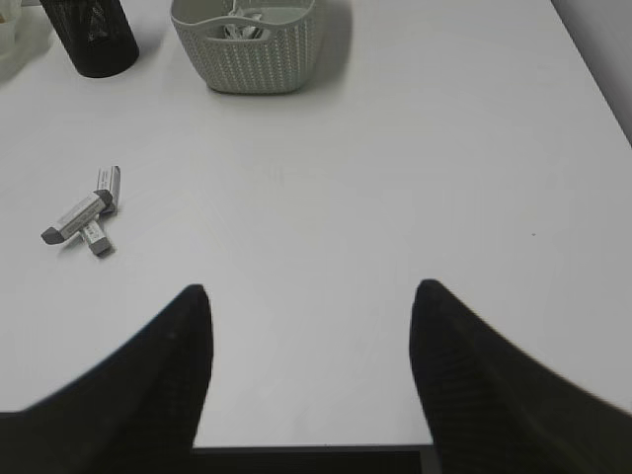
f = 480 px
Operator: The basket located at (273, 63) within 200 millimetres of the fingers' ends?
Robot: No.
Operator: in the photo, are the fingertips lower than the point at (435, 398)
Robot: No.
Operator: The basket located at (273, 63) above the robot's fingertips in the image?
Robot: Yes.
